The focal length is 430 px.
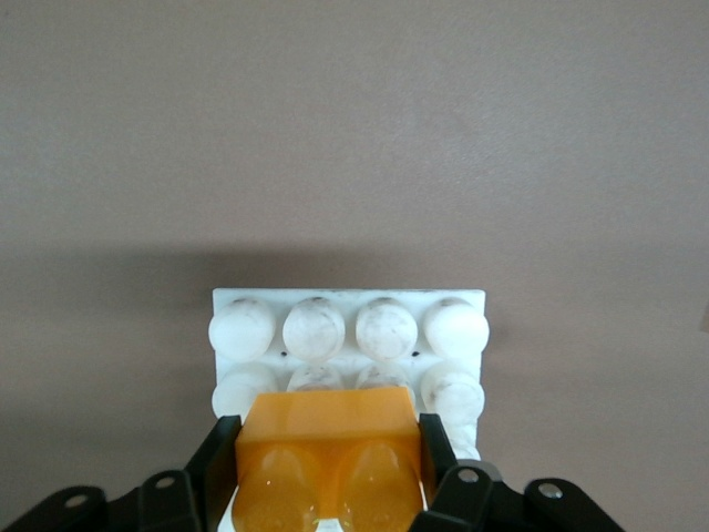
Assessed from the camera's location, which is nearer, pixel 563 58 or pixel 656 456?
pixel 563 58

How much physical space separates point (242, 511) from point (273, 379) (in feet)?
0.186

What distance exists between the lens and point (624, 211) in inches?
8.28

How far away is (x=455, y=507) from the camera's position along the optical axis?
97 mm

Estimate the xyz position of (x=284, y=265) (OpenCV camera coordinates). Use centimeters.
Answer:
(-3.6, -0.3, 21.1)

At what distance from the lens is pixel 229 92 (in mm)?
192

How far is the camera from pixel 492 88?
200 millimetres

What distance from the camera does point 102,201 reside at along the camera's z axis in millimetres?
199

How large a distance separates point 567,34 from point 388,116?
92mm

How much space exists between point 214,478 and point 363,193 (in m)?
0.133

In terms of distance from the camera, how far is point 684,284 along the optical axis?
218mm

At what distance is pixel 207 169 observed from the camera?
198mm

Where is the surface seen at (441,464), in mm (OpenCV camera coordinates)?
(24, 55, 121)

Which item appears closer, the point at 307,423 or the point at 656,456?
the point at 307,423

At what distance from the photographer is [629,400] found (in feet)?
0.746

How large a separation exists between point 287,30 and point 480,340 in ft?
0.524
